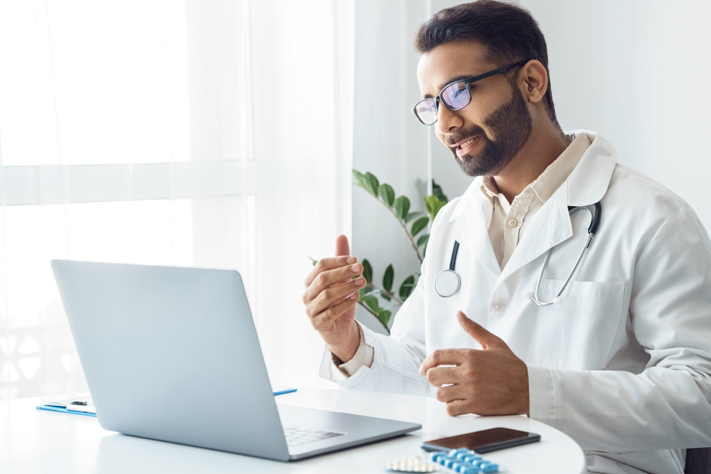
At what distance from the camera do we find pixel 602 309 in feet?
4.58

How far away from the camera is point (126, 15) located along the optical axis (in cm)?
207

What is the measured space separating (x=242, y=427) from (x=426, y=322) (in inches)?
33.0

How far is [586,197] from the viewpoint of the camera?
1505mm

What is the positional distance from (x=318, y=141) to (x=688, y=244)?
1.45 m

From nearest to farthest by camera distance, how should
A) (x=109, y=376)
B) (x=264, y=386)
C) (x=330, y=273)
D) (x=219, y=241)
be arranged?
(x=264, y=386)
(x=109, y=376)
(x=330, y=273)
(x=219, y=241)

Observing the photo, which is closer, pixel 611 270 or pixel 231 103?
pixel 611 270

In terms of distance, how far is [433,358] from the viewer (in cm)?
115

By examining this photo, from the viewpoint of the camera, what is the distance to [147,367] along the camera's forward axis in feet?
3.30

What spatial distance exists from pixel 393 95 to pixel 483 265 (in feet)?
4.43

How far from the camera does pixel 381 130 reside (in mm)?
2803

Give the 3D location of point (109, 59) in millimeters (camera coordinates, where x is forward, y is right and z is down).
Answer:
(2037, -661, -477)

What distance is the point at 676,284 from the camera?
1.33 metres

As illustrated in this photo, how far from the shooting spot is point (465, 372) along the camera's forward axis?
1126 millimetres

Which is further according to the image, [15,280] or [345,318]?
[15,280]

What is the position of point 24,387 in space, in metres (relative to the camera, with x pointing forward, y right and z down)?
(1.91, -0.83, 0.38)

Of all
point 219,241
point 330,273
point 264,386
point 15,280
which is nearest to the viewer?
point 264,386

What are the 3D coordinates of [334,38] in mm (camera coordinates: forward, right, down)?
(2548, -72, -671)

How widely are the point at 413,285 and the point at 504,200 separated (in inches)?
45.1

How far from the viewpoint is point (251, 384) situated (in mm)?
889

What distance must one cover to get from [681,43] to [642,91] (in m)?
0.22

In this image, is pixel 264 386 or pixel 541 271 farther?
pixel 541 271

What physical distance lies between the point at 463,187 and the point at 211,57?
53.2 inches
